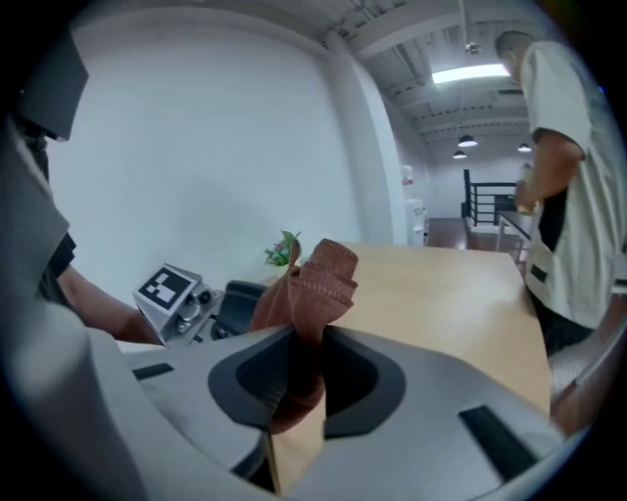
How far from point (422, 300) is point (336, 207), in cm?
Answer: They're about 87.2 centimeters apart.
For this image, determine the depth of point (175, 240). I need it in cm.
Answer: Depth: 46.2 centimeters.
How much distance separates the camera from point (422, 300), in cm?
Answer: Roughly 35.3 centimeters from the viewpoint.
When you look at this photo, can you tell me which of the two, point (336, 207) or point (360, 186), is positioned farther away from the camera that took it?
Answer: Point (360, 186) is farther.
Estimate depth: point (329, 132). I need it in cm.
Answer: Close to 98.2 centimeters.
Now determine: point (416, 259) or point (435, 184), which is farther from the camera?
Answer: The farther one is point (435, 184).
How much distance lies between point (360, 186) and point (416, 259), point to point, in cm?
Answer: About 95.2 centimeters.
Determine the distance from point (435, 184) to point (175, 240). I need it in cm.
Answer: I get 688.5 centimeters.
